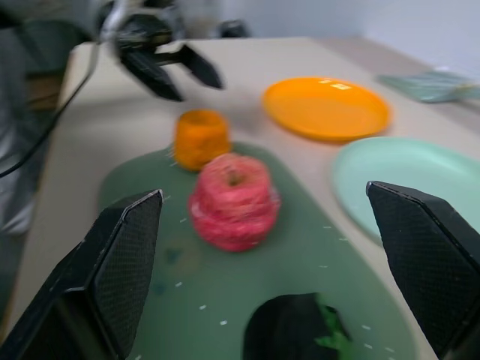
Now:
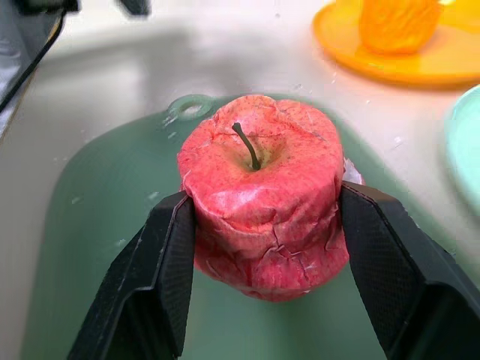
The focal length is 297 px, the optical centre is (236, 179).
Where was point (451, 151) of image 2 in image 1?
[334, 177]
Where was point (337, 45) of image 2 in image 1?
[278, 111]
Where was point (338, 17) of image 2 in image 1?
[280, 91]
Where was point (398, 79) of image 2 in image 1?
[313, 136]
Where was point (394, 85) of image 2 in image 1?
[310, 139]
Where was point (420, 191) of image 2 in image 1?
[316, 198]
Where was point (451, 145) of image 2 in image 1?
[335, 174]
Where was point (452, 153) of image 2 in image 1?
[335, 178]
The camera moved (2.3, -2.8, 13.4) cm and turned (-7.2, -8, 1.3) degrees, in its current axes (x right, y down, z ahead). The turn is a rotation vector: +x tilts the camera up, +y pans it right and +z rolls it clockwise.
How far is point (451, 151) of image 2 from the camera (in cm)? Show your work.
Same point in image 1: (334, 177)
Lens distortion: small
Without the rotation = (334, 177) rotated by (7.2, 8, -1.3) degrees = (383, 135)
Disparity in x = 383 - 451 = -68 px
Pixels from centre = 383 - 236 = 147 px
Depth = (focal length * move right - pixels from centre * move ahead) / disparity = (297 * 2.3 - 147 * 13.4) / (-68) = (683.1 - 1969.8) / (-68) = -1286.7 / (-68) = 18.9 cm
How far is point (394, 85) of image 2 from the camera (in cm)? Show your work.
Same point in image 1: (310, 139)
Lens distortion: small
Without the rotation = (310, 139) rotated by (7.2, 8, -1.3) degrees = (357, 95)
Disparity in x = 357 - 394 = -37 px
Pixels from centre = 357 - 236 = 121 px
Depth = (focal length * move right - pixels from centre * move ahead) / disparity = (297 * 2.3 - 121 * 13.4) / (-37) = (683.1 - 1621.4) / (-37) = -938.3 / (-37) = 25.4 cm
